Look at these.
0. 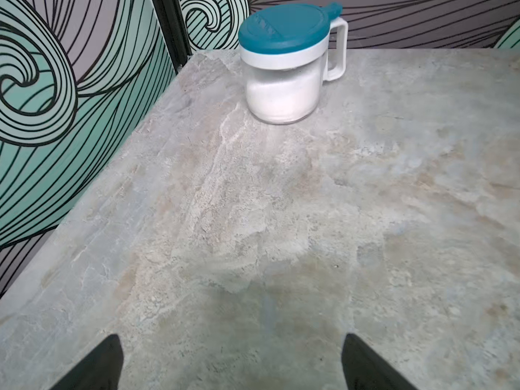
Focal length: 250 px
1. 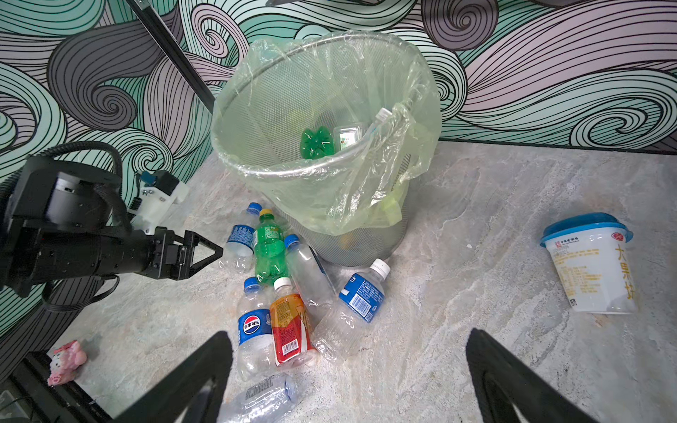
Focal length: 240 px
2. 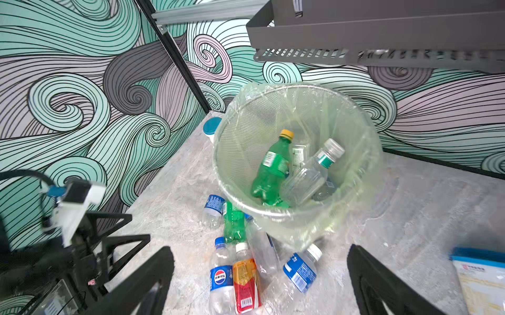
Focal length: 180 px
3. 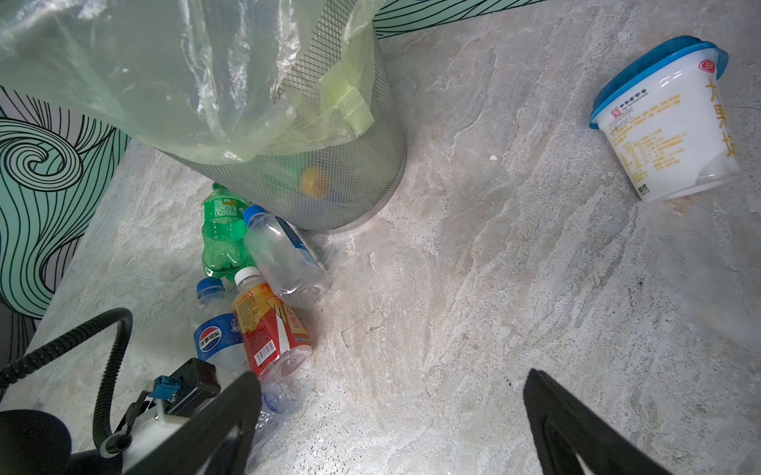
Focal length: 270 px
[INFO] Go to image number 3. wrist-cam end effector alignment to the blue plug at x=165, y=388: left by 190 millimetres, down by 125 millimetres
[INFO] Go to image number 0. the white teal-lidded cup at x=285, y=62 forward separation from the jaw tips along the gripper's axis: 188 millimetres
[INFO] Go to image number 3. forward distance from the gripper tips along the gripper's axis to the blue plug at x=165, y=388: 88 millimetres
